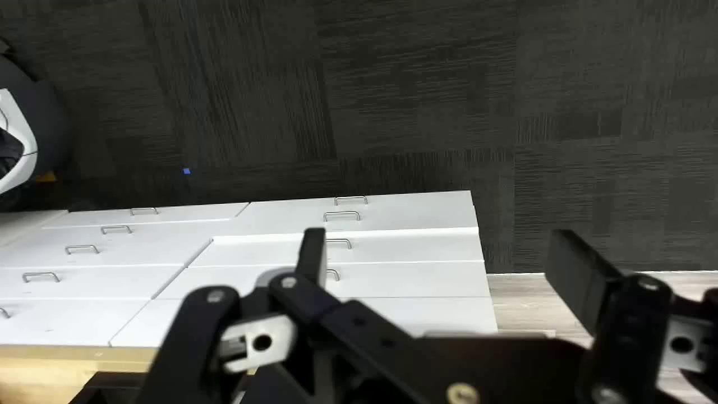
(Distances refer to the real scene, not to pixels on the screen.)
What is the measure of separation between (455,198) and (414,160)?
245 millimetres

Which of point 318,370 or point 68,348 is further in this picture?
point 68,348

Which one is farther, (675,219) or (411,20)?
(675,219)

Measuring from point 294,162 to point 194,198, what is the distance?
0.481 metres

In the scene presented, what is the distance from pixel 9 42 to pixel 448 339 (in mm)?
2074

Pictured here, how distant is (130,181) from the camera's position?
1.727 meters

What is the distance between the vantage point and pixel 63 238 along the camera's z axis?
1.445 meters

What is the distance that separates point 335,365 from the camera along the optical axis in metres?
0.098

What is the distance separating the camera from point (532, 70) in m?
1.304

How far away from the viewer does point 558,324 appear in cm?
167.3

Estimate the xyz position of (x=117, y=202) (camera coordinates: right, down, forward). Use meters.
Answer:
(-1.055, -0.002, 1.784)

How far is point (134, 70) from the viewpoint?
1.514m

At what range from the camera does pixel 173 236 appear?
52.58 inches

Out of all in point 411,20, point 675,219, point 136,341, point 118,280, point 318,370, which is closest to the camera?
point 318,370

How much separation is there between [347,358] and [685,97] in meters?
1.594

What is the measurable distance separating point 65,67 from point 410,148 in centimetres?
133.5

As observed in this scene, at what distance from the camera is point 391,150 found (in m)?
1.485

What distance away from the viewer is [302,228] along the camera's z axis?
1.254 m

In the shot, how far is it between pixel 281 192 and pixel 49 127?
0.911m

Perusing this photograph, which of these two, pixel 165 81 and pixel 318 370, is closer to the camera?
pixel 318 370

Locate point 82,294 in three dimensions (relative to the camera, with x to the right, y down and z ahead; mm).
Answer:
(-720, 236, 1066)

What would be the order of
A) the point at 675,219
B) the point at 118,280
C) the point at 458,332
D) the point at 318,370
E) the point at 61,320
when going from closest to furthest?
the point at 318,370, the point at 458,332, the point at 61,320, the point at 118,280, the point at 675,219

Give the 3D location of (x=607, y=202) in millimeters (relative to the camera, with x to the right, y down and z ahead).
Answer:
(864, -4, 1444)
